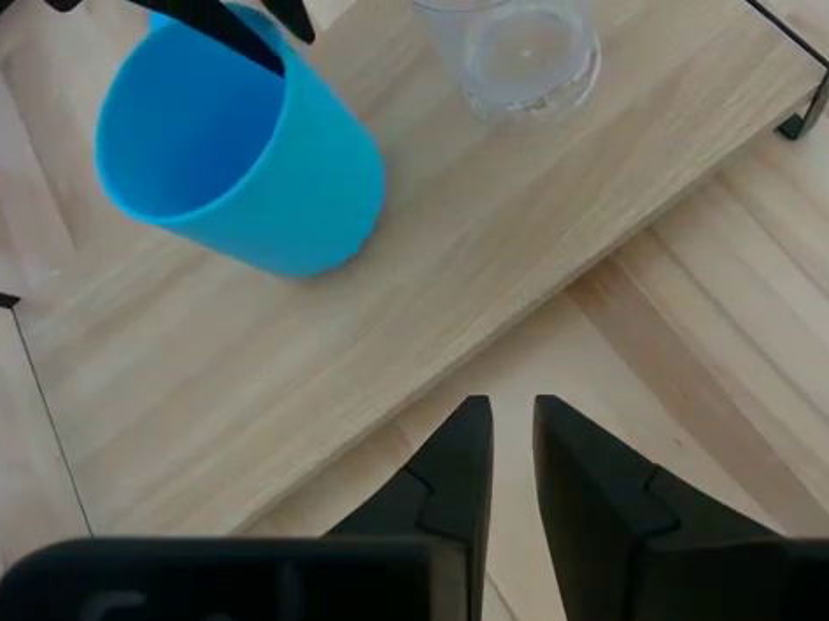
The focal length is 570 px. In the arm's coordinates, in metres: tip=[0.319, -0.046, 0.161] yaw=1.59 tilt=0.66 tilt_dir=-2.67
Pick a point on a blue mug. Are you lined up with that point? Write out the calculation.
Blue mug: at (226, 116)
Spot straight below the gripper: (608, 438)
Offset right in the picture ≈ -0.141 m
Offset up in the picture ≈ 0.131 m
Picture right, in the arm's axes = (cos(yaw), sin(yaw)) = (cos(1.59), sin(1.59)) = (-0.019, 1.000)
Picture up, in the arm's axes = (-sin(yaw), cos(yaw)) = (-1.000, -0.019)
Move = offset right × picture right + offset up × picture up = -0.141 × (-0.019, 1.000) + 0.131 × (-1.000, -0.019) = (-0.128, -0.143) m
Target = tip + move = (0.319, -0.046) + (-0.128, -0.143) = (0.191, -0.189) m
Distance to move = √((-0.128)² + (-0.143)²) = 0.192 m
Lined up (within 0.02 m)? 0.192 ≥ 0.02, so no
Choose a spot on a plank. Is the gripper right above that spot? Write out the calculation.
Plank: at (221, 371)
Spot straight below the gripper: (608, 438)
Offset right in the picture ≈ -0.185 m
Offset up in the picture ≈ 0.034 m
Picture right, in the arm's axes = (cos(yaw), sin(yaw)) = (cos(1.59), sin(1.59)) = (-0.019, 1.000)
Picture up, in the arm's axes = (-sin(yaw), cos(yaw)) = (-1.000, -0.019)
Move = offset right × picture right + offset up × picture up = -0.185 × (-0.019, 1.000) + 0.034 × (-1.000, -0.019) = (-0.030, -0.186) m
Target = tip + move = (0.319, -0.046) + (-0.030, -0.186) = (0.289, -0.232) m
Distance to move = √((-0.030)² + (-0.186)²) = 0.188 m
Lined up (within 0.02 m)? 0.188 ≥ 0.02, so no
